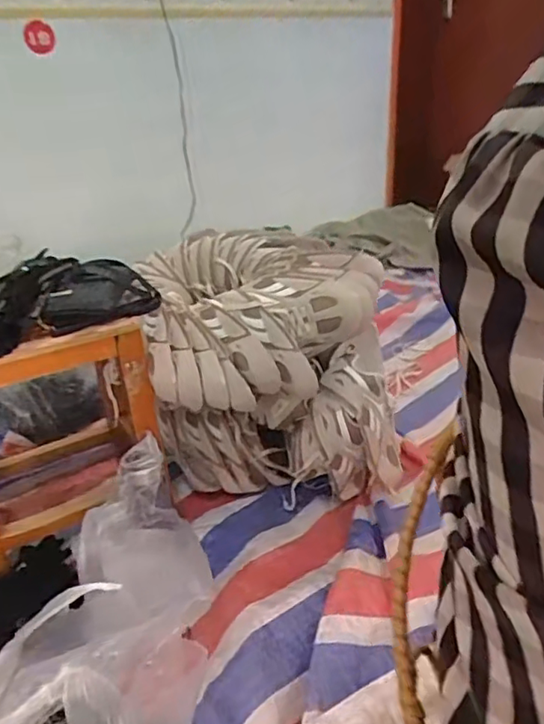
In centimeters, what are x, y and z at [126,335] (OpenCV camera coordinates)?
(-22.1, -4.0, 86.6)

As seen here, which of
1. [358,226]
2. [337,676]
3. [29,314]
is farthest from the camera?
[358,226]

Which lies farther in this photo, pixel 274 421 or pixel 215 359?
pixel 274 421

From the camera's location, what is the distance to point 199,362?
0.871 meters

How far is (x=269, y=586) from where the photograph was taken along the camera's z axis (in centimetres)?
87.0

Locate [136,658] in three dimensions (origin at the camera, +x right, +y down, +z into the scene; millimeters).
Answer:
(-154, 339, 651)

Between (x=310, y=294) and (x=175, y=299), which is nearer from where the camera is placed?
(x=310, y=294)

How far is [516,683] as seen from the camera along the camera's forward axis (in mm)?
152

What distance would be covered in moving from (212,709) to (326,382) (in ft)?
1.684

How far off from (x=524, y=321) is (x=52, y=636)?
731 mm

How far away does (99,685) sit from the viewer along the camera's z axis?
566 millimetres

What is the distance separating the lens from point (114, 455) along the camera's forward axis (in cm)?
120.6

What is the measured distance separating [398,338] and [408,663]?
1339 mm

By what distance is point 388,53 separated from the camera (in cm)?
250.8

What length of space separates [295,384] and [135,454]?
0.278 meters

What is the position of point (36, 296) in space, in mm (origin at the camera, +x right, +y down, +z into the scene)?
(-342, -96, 826)

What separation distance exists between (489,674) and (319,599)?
2.417ft

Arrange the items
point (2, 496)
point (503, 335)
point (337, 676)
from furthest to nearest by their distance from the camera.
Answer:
1. point (2, 496)
2. point (337, 676)
3. point (503, 335)

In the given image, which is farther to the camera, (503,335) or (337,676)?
(337,676)

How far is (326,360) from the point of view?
40.15 inches

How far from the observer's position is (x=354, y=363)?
3.135ft

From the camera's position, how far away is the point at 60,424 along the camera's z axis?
127.8 centimetres

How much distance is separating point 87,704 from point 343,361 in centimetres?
62.6
